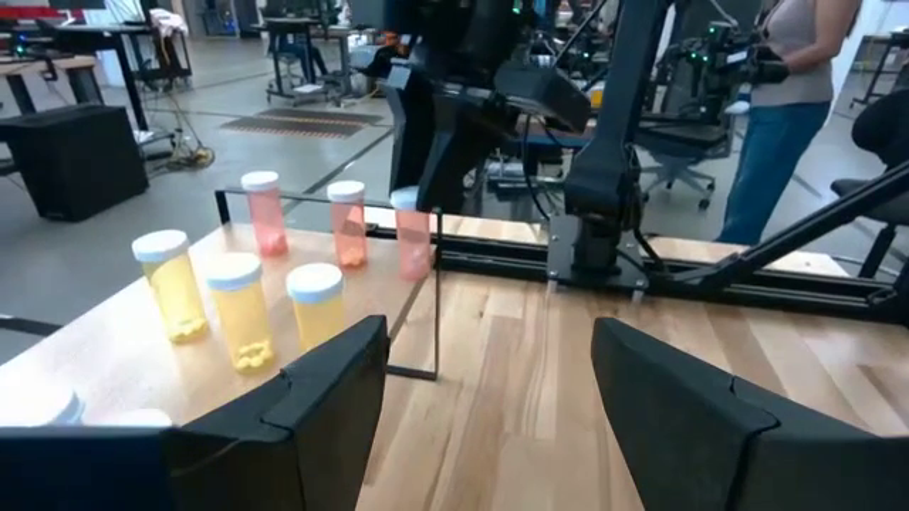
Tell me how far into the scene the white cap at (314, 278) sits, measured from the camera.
The white cap at (314, 278) sits about 22.2 cm away.
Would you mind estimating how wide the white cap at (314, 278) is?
Close to 2.6 cm.
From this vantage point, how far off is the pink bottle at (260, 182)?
Roughly 34.2 cm from the viewpoint.
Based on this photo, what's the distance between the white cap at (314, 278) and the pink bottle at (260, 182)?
Best guess: 15.8 cm.
